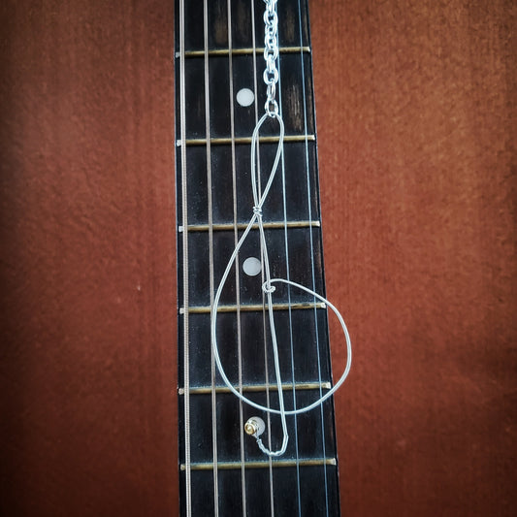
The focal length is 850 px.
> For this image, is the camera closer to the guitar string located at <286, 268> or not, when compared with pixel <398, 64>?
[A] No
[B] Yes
[B] Yes
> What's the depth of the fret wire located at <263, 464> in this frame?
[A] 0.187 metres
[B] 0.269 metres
[B] 0.269 metres
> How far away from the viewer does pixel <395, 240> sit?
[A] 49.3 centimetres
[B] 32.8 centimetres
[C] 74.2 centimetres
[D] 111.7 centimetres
[B] 32.8 centimetres
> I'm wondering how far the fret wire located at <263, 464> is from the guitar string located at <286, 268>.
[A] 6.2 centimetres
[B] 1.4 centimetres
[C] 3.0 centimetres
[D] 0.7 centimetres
[A] 6.2 centimetres
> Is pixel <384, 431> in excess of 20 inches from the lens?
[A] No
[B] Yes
[A] No
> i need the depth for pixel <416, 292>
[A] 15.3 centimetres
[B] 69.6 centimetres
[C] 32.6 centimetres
[C] 32.6 centimetres
